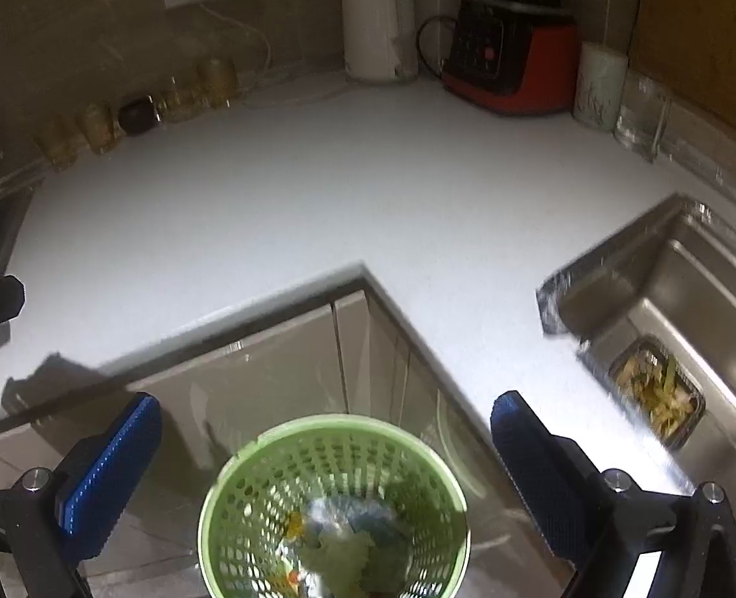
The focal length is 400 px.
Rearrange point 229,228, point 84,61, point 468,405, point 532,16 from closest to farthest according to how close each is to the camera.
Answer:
point 468,405 → point 229,228 → point 532,16 → point 84,61

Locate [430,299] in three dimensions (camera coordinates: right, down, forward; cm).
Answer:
(5.2, 0.0, 32.8)

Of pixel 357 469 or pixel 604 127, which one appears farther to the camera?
pixel 604 127

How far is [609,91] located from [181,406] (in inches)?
29.84

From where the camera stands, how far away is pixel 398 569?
483 mm

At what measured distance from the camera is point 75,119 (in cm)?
53.6

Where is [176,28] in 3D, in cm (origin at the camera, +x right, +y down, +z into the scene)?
(-35.2, -51.8, 56.8)

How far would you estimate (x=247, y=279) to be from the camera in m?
0.350

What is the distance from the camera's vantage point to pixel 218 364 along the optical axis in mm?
368

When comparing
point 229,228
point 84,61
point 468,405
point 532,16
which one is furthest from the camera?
point 84,61

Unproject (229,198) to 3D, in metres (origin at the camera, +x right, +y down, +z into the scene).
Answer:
(-0.162, -0.119, 0.442)

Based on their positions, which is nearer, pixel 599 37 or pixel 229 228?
pixel 229 228

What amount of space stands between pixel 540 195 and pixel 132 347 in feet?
1.490

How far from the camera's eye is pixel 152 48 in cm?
57.0

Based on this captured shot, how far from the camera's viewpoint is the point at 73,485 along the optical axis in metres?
0.062

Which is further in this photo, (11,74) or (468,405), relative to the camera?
(11,74)

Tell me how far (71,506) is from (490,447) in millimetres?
257

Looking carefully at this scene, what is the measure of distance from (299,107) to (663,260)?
0.652 metres

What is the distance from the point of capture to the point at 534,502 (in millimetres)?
85

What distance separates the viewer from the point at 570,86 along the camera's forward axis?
55.9 cm

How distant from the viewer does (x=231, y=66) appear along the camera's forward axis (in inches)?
24.95

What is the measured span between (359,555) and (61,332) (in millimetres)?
481

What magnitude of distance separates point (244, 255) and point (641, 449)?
384mm
